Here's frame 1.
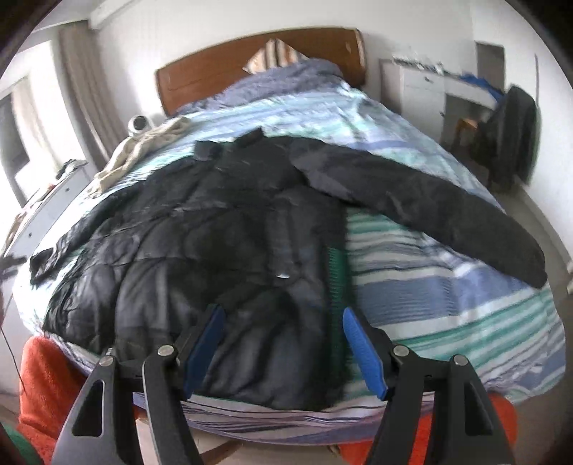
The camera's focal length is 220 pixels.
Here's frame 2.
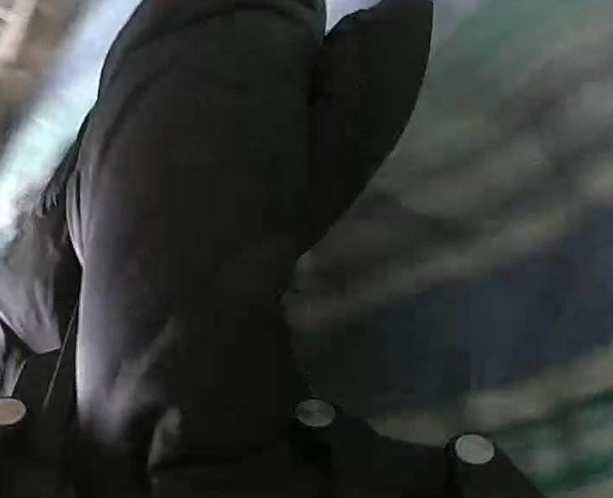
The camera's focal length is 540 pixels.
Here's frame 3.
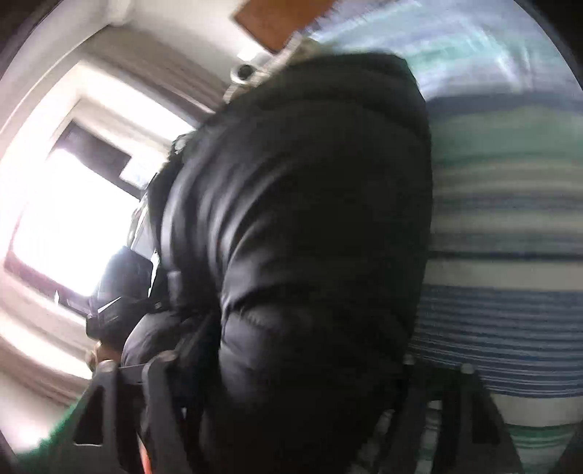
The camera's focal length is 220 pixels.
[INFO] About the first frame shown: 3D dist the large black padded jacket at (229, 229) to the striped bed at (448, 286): 27 cm
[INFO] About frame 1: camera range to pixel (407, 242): 25 cm
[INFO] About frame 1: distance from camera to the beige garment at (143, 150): 75 cm
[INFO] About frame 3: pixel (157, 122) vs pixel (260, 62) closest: pixel (260, 62)
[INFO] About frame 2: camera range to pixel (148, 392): 8 cm
